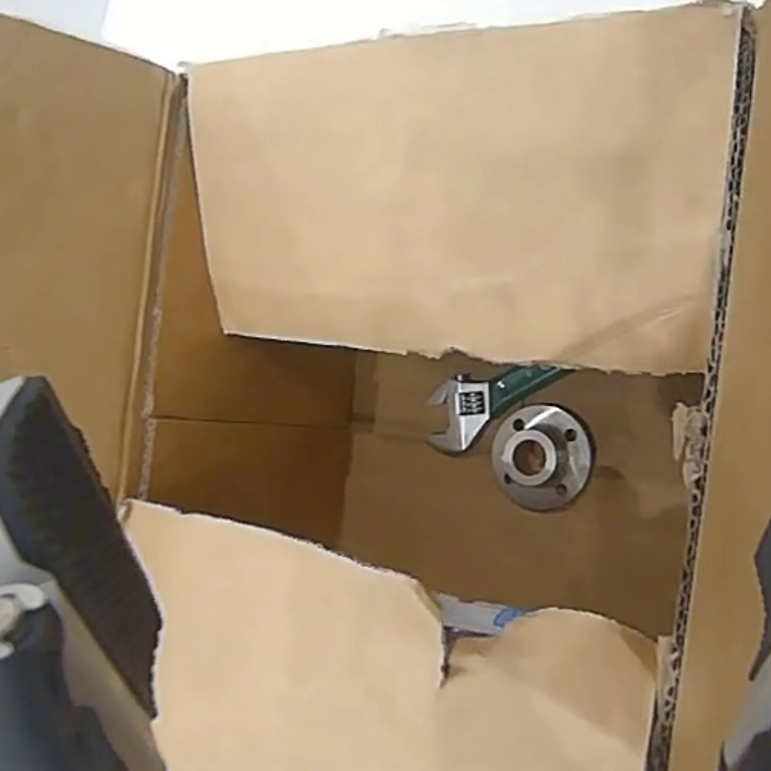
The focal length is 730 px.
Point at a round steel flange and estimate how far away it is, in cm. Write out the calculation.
Position in the image: (541, 461)
Endpoints: (531, 406), (557, 509)
Span in pixels = sqrt((557 - 531)**2 + (509 - 406)**2) = 106 px
True span ~ 5.7 cm
Distance = focal length * true span / span in pixels = 730 * 5.7 / 106 = 39.3 cm
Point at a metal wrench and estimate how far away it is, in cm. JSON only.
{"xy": [466, 405], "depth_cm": 41.5}
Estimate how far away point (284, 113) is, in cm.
29.6
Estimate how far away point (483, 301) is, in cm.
27.4
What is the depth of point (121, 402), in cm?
31.6
